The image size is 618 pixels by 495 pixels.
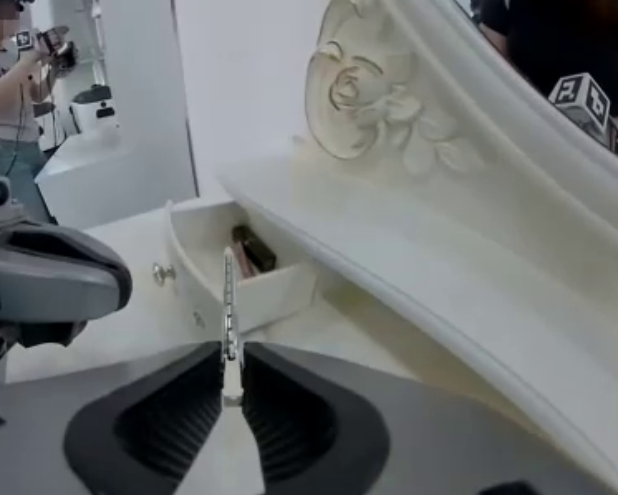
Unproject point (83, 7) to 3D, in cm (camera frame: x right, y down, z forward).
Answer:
(-199.6, -232.2, 109.7)

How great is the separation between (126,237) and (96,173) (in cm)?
63.6

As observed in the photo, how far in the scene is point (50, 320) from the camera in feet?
0.255

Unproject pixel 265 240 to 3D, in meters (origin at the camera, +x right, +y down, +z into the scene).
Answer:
(-0.048, -0.007, 0.282)

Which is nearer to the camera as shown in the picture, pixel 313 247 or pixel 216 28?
pixel 313 247

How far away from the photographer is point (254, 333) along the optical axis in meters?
0.220

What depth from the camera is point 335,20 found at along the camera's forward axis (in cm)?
21.0

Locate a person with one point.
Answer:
(4, 73)

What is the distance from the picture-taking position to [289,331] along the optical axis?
0.748 feet

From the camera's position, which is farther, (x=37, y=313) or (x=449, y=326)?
(x=449, y=326)

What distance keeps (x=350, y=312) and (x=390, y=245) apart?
9.1 centimetres

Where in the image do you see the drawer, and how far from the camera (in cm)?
(204, 290), 16.6 cm

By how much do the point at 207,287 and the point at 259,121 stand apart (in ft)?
1.304

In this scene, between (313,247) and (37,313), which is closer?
(37,313)

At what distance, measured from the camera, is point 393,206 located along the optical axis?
0.822 feet

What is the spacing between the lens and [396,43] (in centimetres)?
18.5

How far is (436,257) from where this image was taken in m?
0.187

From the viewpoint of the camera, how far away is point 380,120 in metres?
0.232

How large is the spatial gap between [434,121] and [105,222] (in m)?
1.063
